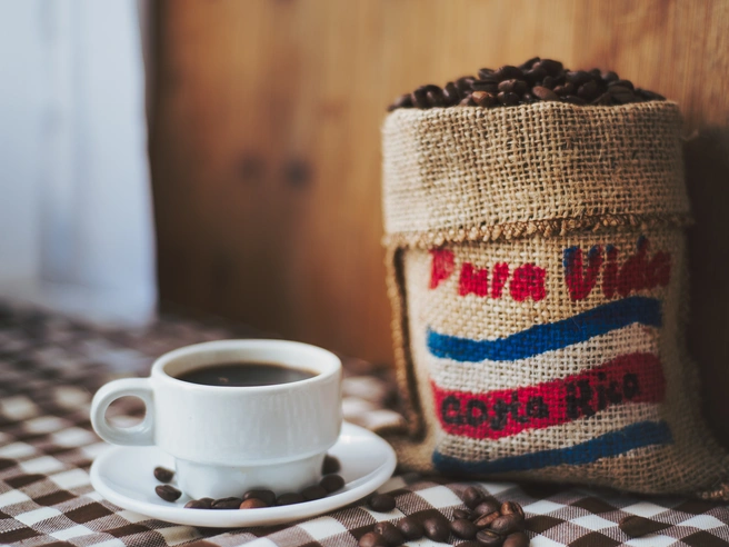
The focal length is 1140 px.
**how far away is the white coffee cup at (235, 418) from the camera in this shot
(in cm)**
Somewhere near 45.6 cm.

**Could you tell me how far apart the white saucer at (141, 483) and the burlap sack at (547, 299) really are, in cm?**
I'd say 18.9 cm.

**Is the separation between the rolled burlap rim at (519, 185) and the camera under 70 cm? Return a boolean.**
true

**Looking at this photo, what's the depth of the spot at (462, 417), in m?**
It's 0.501 m away.

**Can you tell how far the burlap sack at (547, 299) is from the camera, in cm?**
The camera is 47.6 cm from the burlap sack at (547, 299).

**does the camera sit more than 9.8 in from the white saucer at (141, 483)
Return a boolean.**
true

